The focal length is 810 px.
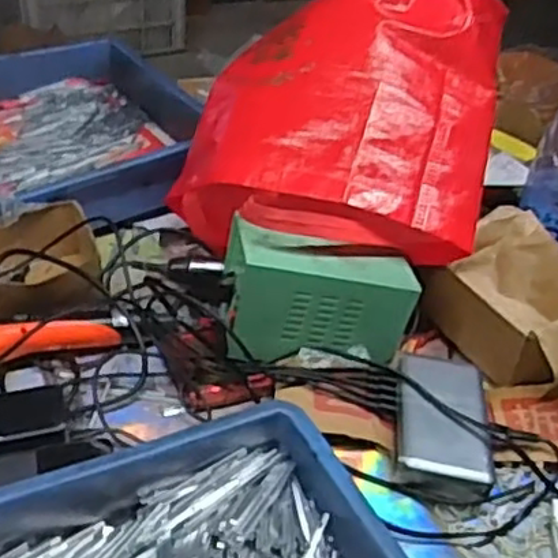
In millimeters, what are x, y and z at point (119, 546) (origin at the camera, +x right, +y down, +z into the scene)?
(-107, 180, 542)

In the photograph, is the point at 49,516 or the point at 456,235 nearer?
the point at 49,516

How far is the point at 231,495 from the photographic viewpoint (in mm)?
572

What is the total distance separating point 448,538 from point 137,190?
18.91 inches

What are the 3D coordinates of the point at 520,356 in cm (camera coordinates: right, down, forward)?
(20.6, 6.6, 71.9)

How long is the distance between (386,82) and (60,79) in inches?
23.47

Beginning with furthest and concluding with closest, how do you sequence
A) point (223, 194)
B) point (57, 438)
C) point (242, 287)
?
point (223, 194) → point (242, 287) → point (57, 438)

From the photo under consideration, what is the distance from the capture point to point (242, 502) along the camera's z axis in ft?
1.858

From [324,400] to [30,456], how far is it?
0.793ft

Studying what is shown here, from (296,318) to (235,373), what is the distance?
0.071 meters

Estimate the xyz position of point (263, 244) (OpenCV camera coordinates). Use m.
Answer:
(-0.013, -0.029, 0.703)

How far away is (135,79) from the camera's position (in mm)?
1134

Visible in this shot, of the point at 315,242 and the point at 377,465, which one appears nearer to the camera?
the point at 377,465

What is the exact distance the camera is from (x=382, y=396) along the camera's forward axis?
0.691 metres

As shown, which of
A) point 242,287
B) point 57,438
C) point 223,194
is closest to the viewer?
point 57,438

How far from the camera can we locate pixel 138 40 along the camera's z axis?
2.515 meters

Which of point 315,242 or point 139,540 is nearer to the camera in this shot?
point 139,540

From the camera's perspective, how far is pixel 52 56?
3.795 ft

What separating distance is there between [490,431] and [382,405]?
8.6cm

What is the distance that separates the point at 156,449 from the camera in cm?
56.8

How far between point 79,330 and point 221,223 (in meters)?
0.167

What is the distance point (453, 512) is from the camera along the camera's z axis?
64.3cm

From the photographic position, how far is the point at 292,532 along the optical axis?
1.823 feet
